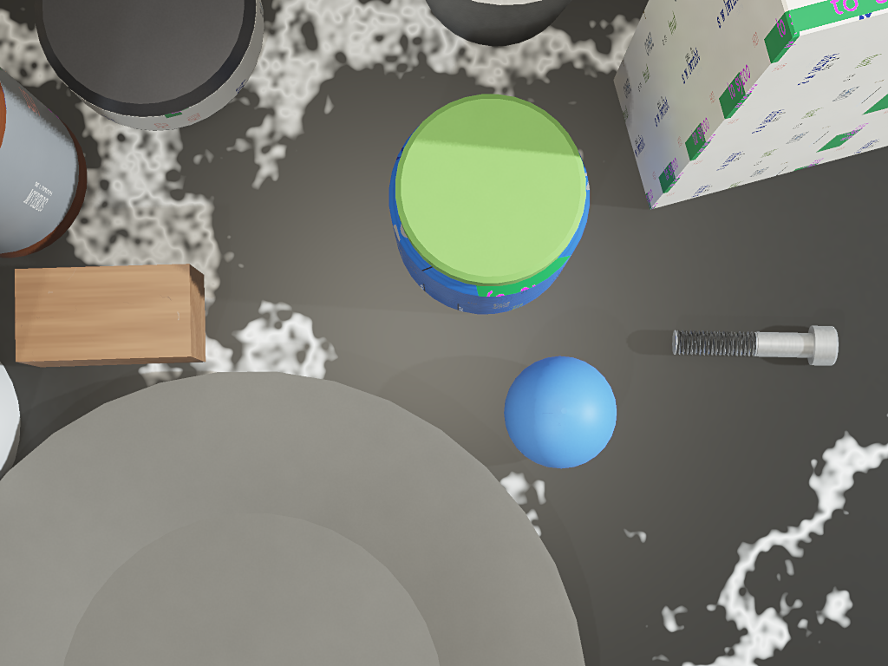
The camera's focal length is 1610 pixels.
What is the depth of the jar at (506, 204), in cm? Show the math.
Actual span ~ 7.0 cm
Opposite edges: (389, 204), (589, 204)
Span in the image = 589 - 389 = 200 px
Distance from the camera = focal length * actual span / span in the image = 1610 * 7.0 / 200 = 56.4 cm
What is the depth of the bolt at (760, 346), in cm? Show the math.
Actual span ~ 6.4 cm
Opposite edges: (672, 346), (838, 346)
Span in the image = 838 - 672 = 166 px
Distance from the camera = focal length * actual span / span in the image = 1610 * 6.4 / 166 = 62.1 cm
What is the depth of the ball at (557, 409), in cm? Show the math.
Actual span ~ 4.2 cm
Opposite edges: (520, 373), (600, 452)
Span in the image = sqrt((600 - 520)**2 + (452 - 373)**2) = 112 px
Distance from the camera = focal length * actual span / span in the image = 1610 * 4.2 / 112 = 60.4 cm
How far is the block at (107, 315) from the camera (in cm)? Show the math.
Actual span ~ 7.1 cm
Opposite edges: (15, 318), (204, 312)
Span in the image = sqrt((204 - 15)**2 + (318 - 312)**2) = 189 px
Distance from the camera = focal length * actual span / span in the image = 1610 * 7.1 / 189 = 60.5 cm
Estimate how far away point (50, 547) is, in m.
0.62
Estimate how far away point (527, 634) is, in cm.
61.6
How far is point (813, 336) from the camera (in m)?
0.62
